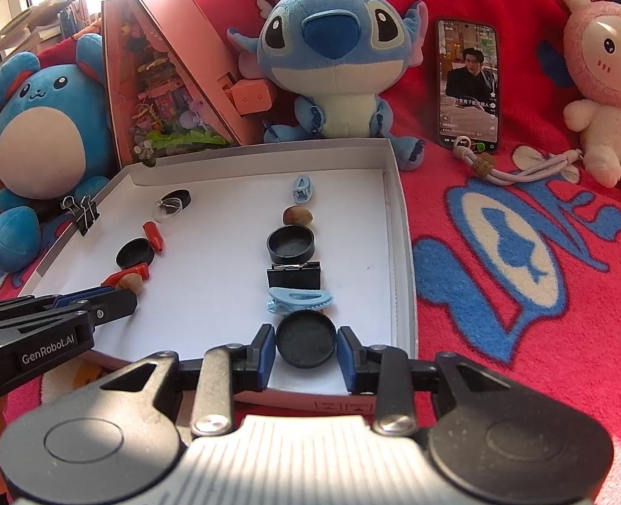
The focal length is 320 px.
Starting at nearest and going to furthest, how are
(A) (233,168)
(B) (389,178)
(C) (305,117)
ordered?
(B) (389,178)
(C) (305,117)
(A) (233,168)

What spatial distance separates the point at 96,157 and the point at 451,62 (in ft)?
1.422

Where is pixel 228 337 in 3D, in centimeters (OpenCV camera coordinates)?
(-5.0, 5.2, 18.3)

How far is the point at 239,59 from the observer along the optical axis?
30.7cm

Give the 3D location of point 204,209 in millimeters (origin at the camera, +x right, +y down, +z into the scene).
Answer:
(-99, -40, 280)

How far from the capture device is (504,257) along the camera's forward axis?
0.196 metres

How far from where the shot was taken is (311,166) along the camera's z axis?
0.969 ft

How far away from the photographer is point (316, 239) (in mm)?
234

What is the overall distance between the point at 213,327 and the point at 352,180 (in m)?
0.176

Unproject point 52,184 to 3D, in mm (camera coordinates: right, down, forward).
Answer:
(-318, -85, 287)

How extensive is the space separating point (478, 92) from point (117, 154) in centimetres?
42.8

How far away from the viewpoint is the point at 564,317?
15.6 cm

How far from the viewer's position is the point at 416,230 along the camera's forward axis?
0.227m

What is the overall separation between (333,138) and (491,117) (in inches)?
7.68

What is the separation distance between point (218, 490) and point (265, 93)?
32.2 centimetres

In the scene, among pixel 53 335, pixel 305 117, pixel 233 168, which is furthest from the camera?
pixel 233 168

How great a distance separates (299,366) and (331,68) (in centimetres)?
22.9

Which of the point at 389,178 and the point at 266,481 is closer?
the point at 266,481

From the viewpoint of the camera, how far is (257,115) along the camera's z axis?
0.310 meters

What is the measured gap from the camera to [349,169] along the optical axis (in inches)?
11.51

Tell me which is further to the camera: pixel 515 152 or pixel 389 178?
pixel 515 152

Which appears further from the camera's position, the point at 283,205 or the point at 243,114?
the point at 243,114

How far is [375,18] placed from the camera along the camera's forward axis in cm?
21.0
